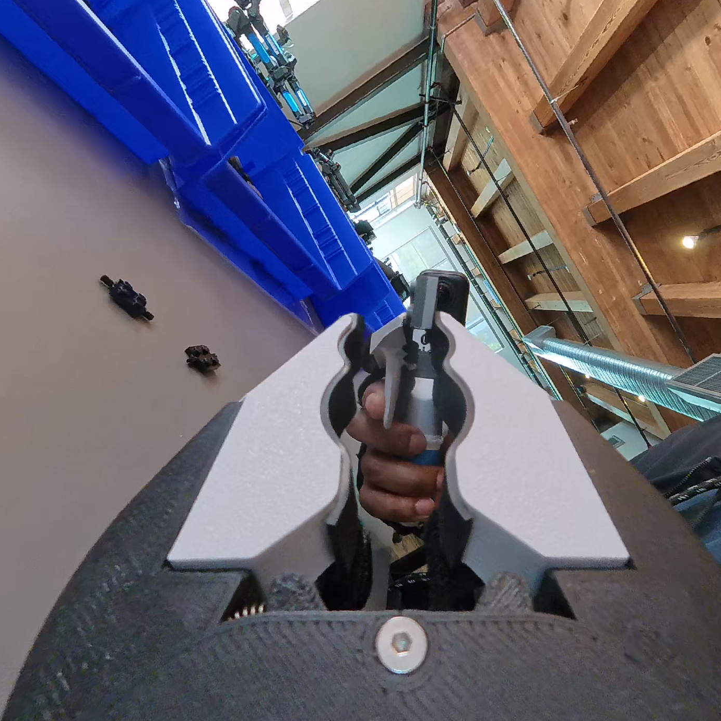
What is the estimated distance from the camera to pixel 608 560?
0.196 feet

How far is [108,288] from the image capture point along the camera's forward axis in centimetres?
21.5

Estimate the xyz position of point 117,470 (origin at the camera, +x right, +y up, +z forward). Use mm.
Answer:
(-84, -39, 159)

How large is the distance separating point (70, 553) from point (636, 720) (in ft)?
0.463

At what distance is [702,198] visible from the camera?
324.9cm

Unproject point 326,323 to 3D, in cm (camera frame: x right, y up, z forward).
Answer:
(-4.2, 5.0, 58.4)

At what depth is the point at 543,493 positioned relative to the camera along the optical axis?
0.070 metres

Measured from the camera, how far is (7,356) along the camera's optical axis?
0.148m

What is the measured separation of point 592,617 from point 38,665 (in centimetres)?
7.1

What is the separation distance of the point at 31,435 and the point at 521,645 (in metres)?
0.150

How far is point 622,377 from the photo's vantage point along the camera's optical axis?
439.4 cm

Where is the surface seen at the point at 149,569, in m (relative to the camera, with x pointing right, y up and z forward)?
(-0.031, -0.031, 0.066)

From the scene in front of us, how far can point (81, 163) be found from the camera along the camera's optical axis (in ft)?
0.866

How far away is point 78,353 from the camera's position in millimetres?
175

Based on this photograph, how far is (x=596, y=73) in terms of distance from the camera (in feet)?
11.703
